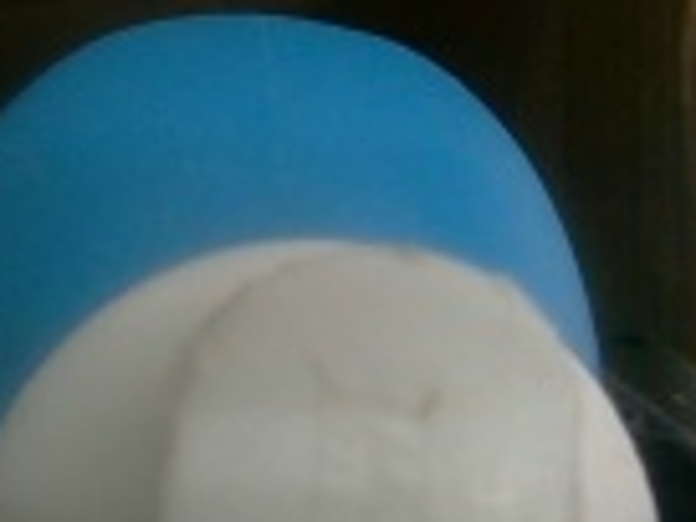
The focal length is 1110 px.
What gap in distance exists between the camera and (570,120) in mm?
140

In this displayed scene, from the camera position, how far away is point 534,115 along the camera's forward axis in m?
0.150

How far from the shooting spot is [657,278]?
11.9 cm

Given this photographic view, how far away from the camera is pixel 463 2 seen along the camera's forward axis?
17.5 cm

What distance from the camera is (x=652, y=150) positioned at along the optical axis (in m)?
0.121

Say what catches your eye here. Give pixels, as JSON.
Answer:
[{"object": "blue bottle", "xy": [227, 207]}]

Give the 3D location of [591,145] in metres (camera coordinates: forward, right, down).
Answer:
(0.134, 0.026, -0.013)

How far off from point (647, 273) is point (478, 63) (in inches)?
2.20

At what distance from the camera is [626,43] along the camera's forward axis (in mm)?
126

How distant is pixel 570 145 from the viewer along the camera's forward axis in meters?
0.140

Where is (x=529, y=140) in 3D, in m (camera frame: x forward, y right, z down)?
(0.151, 0.022, -0.015)

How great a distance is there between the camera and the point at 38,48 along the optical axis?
0.850 ft
